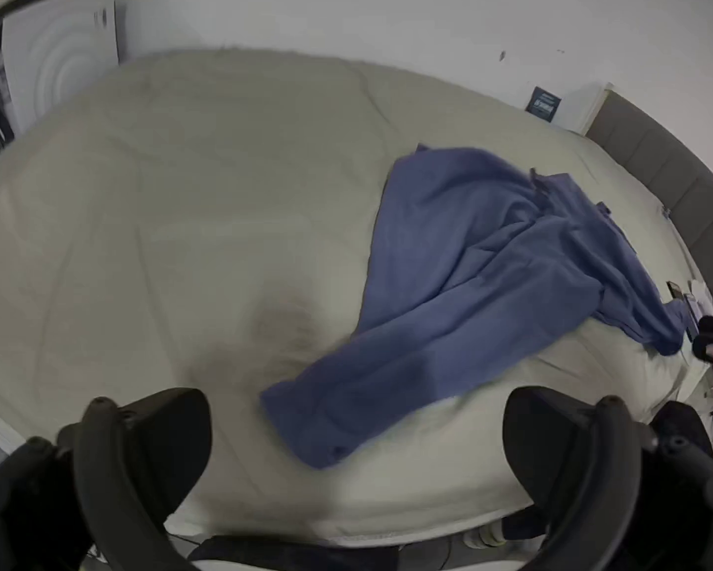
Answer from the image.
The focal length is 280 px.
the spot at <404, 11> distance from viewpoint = 0.677 meters
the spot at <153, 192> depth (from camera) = 0.263 meters
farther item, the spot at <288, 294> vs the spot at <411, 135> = the spot at <411, 135>
